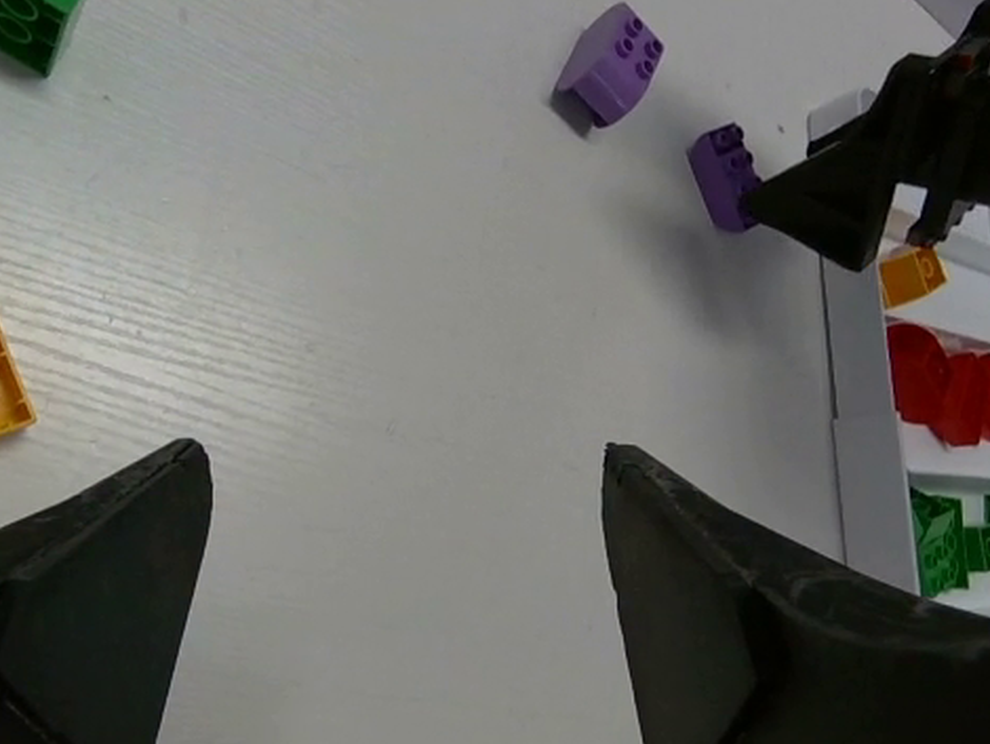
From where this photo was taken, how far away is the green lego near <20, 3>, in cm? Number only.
27.1
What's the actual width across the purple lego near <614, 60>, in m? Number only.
0.052
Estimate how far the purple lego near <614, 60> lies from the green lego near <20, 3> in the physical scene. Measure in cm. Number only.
27.3
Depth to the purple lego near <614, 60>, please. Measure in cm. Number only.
41.6
